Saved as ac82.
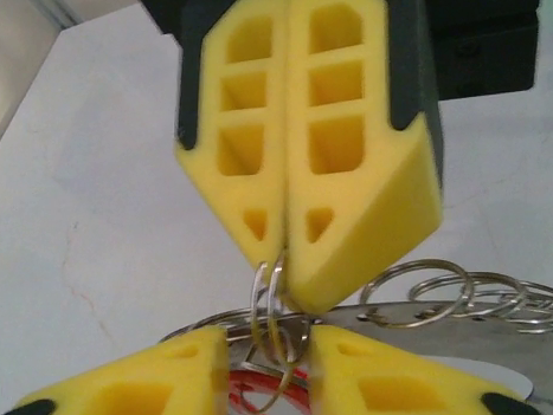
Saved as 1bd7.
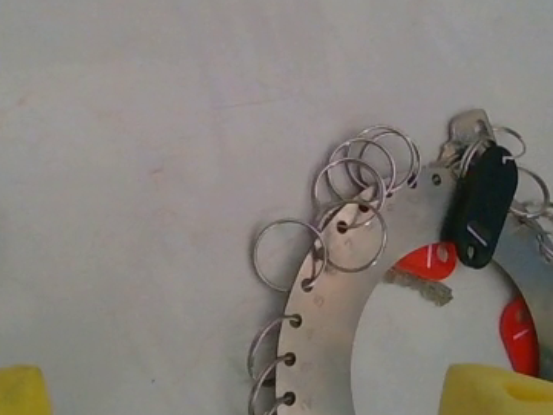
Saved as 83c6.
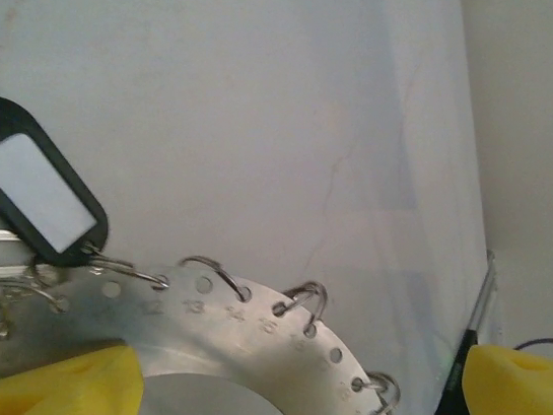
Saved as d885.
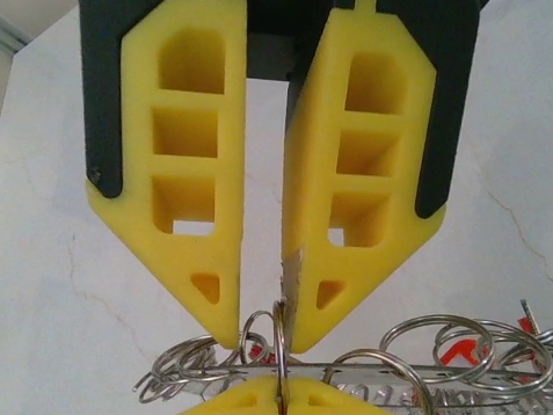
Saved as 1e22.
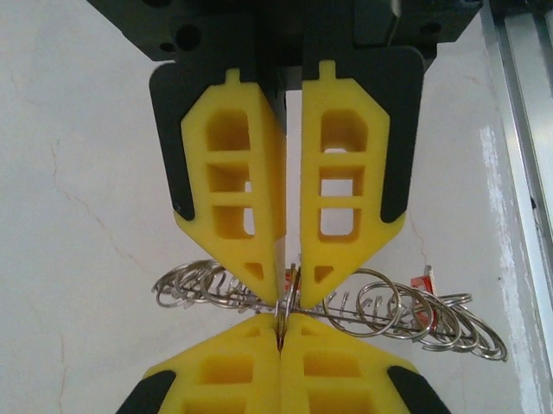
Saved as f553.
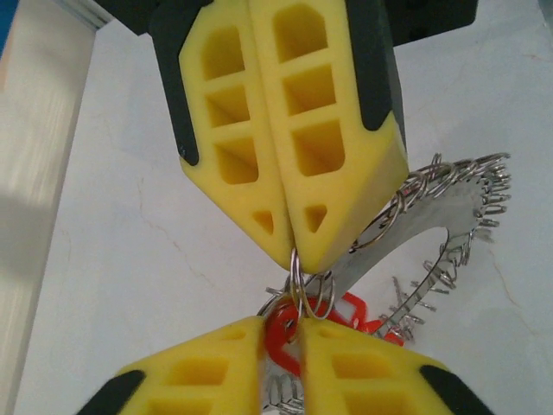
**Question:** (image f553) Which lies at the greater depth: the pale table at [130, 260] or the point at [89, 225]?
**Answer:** the point at [89, 225]

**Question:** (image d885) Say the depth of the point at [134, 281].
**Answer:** 0.395m

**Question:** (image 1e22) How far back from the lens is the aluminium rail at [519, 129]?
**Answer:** 0.272m

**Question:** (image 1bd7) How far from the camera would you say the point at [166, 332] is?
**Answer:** 0.172m

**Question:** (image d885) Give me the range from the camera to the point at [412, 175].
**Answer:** 0.083m

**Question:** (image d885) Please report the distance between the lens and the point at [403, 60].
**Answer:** 0.080m

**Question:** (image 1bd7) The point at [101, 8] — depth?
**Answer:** 0.167m

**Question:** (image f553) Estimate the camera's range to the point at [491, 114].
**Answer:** 0.268m

